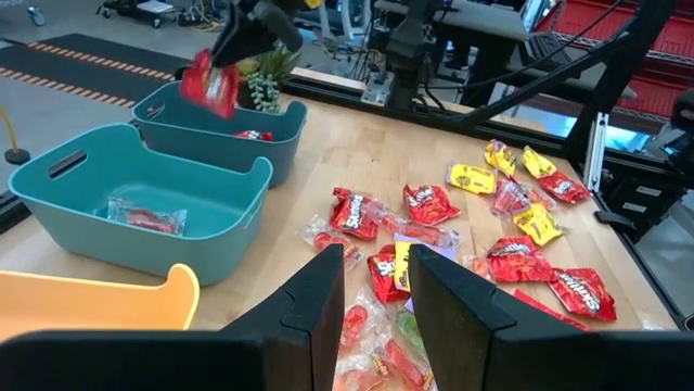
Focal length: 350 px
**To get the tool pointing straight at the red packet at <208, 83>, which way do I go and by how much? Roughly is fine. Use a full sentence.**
Before approaching the red packet at <208, 83>, the arm must first move 184 millimetres to the left and 43 millimetres up.

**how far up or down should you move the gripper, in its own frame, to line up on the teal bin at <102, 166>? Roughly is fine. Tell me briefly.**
Move the gripper 42 millimetres down.

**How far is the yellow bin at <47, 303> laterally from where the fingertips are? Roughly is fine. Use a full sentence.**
Measured left/right from the fingertips, the yellow bin at <47, 303> sits 244 millimetres to the left.

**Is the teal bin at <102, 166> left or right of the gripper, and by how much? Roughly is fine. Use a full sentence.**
The left/right gap between the gripper fingers and the teal bin at <102, 166> measures 284 millimetres to the left.

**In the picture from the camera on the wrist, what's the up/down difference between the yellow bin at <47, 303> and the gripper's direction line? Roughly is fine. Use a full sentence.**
For the arm to point straight at the yellow bin at <47, 303>, its up/down shift in the gripper's own frame is 112 millimetres down.

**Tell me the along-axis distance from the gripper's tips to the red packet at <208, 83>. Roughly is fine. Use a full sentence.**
Along the tool axis, the red packet at <208, 83> sits beyond the tool tip by 352 millimetres.

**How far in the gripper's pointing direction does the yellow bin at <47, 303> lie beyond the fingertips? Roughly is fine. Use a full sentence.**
Projected onto the approach axis, the distance from the fingertips to the yellow bin at <47, 303> comes to 127 millimetres.

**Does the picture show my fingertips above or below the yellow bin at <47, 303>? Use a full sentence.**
In the picture, the fingertips are above the yellow bin at <47, 303>.

